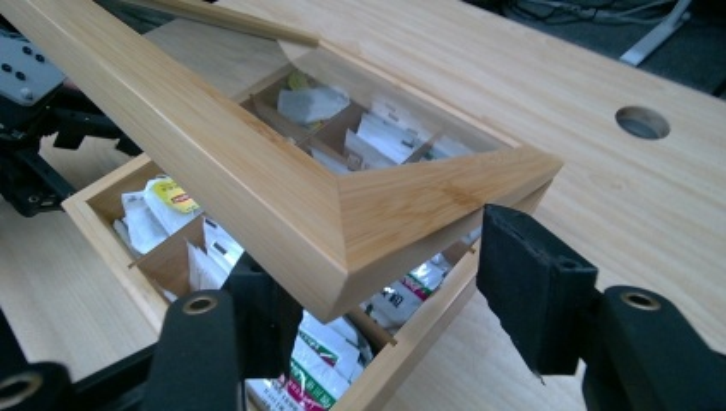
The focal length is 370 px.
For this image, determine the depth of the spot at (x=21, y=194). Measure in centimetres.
around 25.7 centimetres
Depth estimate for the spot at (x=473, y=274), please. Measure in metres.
around 0.194 metres
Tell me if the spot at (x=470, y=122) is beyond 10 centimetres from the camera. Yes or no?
yes
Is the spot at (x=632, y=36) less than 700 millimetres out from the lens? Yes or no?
no
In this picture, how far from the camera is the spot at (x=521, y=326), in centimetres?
around 7.9 centimetres
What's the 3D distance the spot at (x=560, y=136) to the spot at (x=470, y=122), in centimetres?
around 15.3 centimetres
